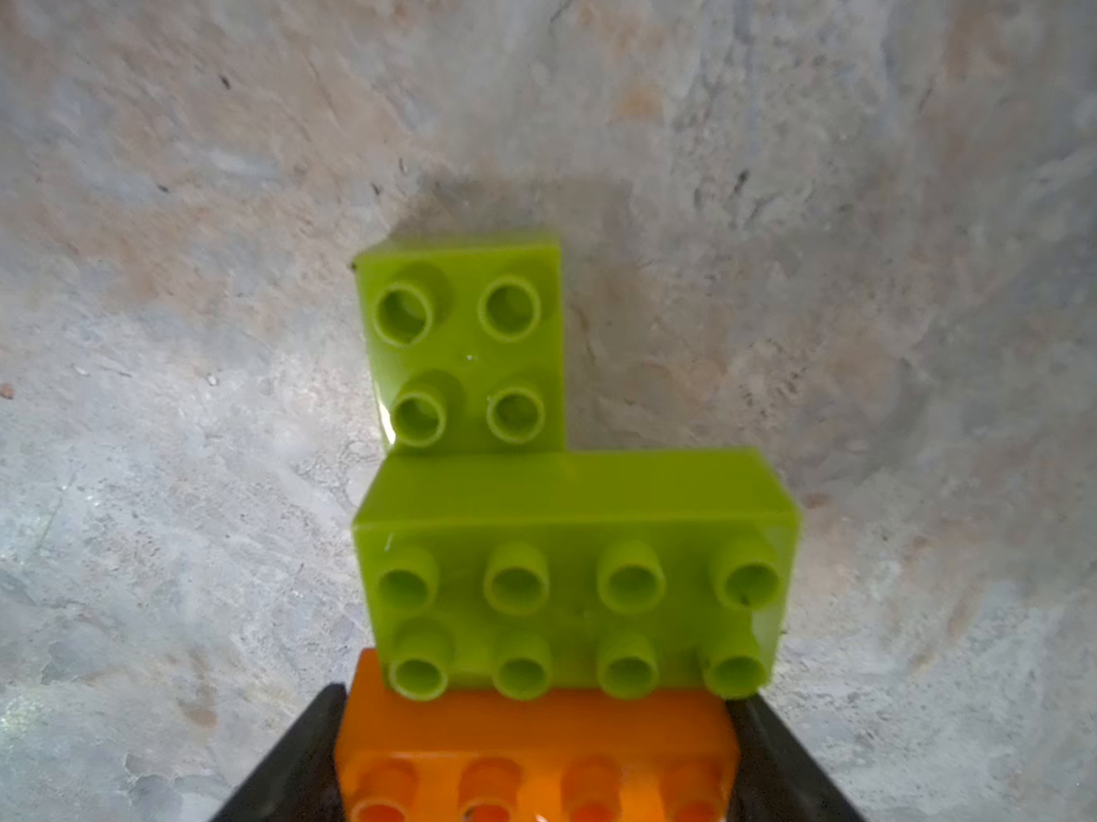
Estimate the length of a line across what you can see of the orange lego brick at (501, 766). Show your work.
Actual size: about 5.9 cm
Edges: (336, 748), (732, 793)
Size in the image = sqrt((732 - 336)^2 + (793 - 748)^2) = 399 px
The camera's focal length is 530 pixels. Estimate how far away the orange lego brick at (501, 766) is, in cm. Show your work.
Depth = focal length * actual size / size in the image = 530 * 5.9 / 399 = 7.8 cm
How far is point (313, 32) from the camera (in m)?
0.090
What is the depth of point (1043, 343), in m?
0.103
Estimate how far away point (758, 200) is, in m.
0.096
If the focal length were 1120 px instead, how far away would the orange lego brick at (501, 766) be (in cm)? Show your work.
Depth = focal length * actual size / size in the image = 1120 * 5.9 / 399 = 16.6 cm
